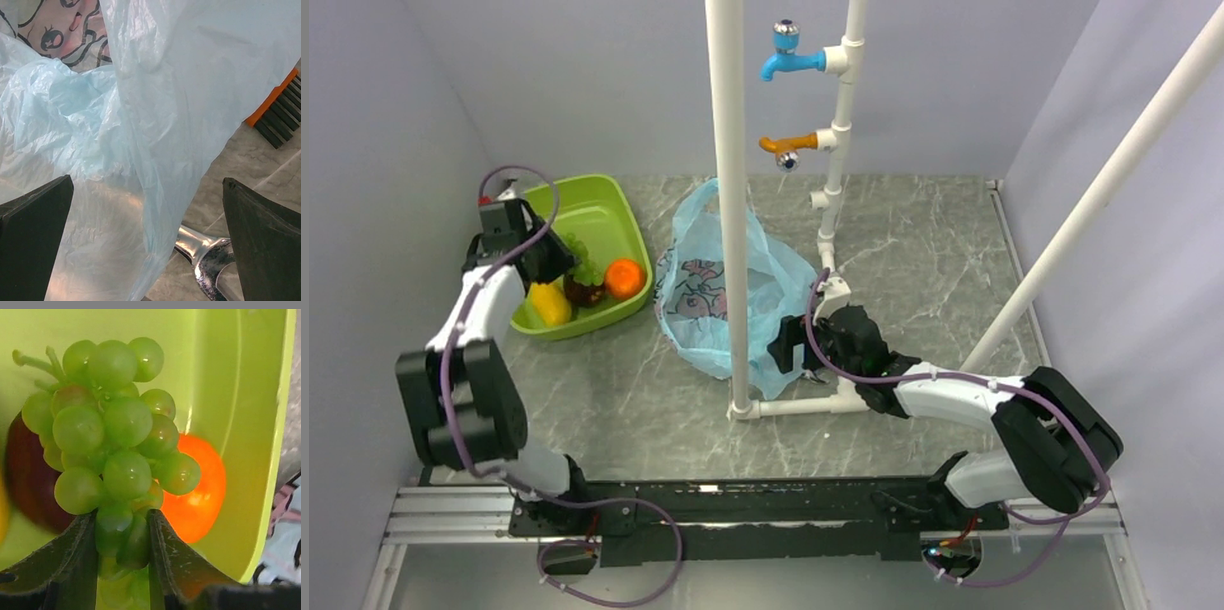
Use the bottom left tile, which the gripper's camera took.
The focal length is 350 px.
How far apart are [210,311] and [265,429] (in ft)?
0.35

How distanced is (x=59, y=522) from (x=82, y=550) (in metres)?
0.12

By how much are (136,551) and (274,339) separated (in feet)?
0.61

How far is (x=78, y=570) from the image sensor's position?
8.5cm

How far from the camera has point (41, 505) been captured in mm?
202

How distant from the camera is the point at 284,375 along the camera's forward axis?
23.8 centimetres

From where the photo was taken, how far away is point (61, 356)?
24.3 cm

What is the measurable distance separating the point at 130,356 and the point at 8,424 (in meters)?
0.13

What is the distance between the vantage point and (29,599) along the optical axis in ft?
0.17

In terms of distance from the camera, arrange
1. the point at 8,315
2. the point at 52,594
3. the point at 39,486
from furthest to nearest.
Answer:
the point at 8,315 → the point at 39,486 → the point at 52,594

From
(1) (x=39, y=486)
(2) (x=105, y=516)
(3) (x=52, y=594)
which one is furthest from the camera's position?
(1) (x=39, y=486)

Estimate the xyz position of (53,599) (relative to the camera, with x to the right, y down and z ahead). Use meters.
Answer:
(-0.018, 0.026, 0.062)

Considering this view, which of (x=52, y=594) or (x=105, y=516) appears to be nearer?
(x=52, y=594)

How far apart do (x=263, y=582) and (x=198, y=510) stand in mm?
77

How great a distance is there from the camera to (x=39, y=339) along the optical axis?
0.771ft

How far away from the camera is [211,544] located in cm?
27.3

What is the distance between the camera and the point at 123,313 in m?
0.26

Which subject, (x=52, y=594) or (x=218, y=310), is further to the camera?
(x=218, y=310)

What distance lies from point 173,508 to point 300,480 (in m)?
0.14

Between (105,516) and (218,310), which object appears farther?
(218,310)

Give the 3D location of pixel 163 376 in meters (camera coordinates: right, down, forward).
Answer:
(0.010, -0.066, 0.280)

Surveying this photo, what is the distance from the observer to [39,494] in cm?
19.9

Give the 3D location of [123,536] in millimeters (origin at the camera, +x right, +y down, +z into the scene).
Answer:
(-10, 29, 127)
